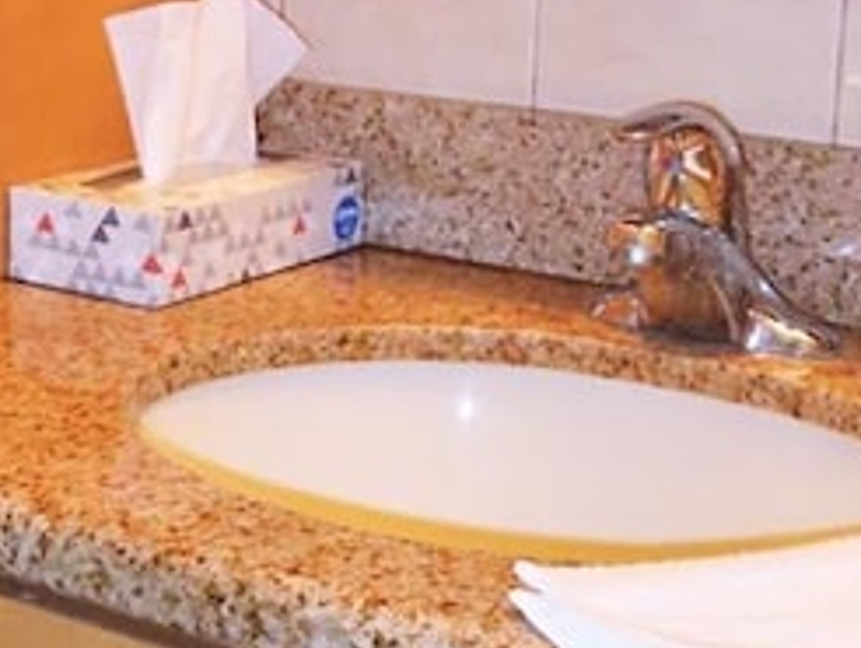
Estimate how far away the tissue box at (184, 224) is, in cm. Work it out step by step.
Edge pixels: (4, 253), (366, 219)
True size: about 23.3 cm
Size in pixels = sqrt((366 - 4)^2 + (253 - 219)^2) = 364 px
Focal length: about 2080 px
Depth = focal length * true size / size in pixels = 2080 * 23.3 / 364 = 133.1 cm
